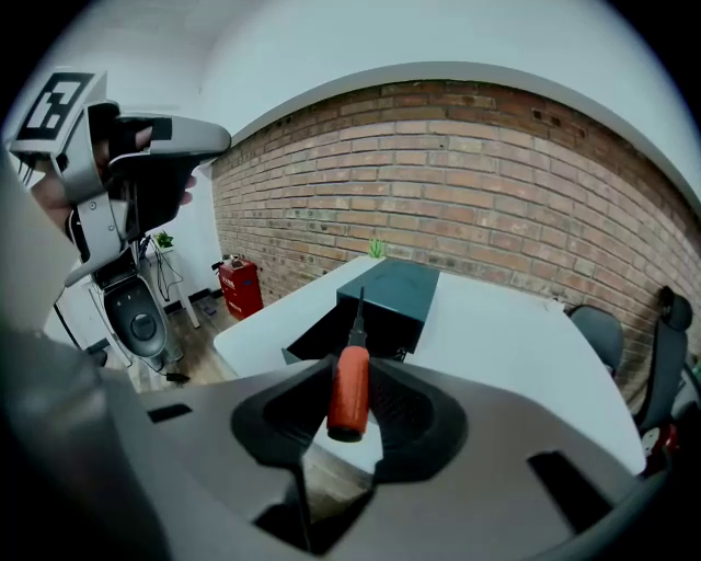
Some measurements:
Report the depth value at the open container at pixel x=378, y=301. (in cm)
Around 24.0 cm
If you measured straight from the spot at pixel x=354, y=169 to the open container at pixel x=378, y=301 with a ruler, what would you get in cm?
Around 57.7 cm
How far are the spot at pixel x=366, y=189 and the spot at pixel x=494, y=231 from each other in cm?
Around 47.9 cm
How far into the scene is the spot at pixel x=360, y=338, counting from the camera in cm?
Around 12.3 cm
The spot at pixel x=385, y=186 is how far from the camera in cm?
Around 55.5 cm
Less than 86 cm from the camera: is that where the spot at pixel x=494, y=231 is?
Yes
